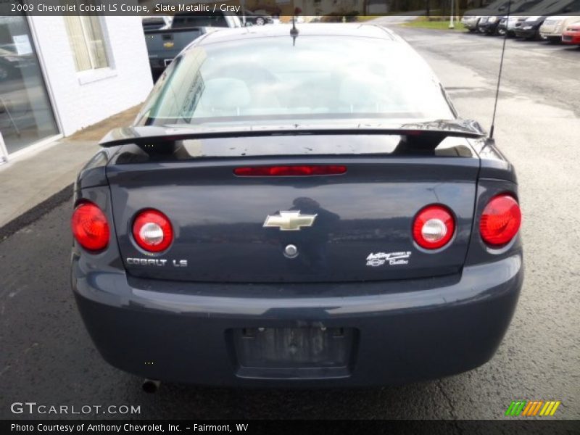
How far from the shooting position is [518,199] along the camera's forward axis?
185cm

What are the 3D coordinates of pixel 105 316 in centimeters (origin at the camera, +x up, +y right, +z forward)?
(-37, -70, 180)

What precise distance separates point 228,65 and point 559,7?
72.3ft

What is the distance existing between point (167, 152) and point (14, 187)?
446 cm

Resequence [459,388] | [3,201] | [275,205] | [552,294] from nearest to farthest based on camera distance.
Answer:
[275,205]
[459,388]
[552,294]
[3,201]

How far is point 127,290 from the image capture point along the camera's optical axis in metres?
1.77

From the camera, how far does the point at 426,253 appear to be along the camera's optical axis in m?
1.73

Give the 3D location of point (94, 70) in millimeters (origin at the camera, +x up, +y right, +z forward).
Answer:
(2727, -3629, 8836)

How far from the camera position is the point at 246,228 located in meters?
1.70

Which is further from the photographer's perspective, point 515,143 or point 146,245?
point 515,143

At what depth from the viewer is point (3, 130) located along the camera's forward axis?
655 cm

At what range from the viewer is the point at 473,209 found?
1.74 meters

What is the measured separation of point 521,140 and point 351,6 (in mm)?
39182

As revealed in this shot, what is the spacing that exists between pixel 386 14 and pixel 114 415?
6680cm

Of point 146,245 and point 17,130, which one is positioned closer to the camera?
point 146,245

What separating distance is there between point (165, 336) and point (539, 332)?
2.10 m

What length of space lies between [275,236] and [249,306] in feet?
0.87

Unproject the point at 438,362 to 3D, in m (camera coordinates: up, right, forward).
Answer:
(-0.55, 0.56, 1.80)

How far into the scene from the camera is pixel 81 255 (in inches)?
75.0

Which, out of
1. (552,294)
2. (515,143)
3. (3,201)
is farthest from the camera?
(515,143)

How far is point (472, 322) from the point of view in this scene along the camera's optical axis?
175 centimetres

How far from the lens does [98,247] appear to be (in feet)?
6.05

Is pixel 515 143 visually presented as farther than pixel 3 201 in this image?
Yes
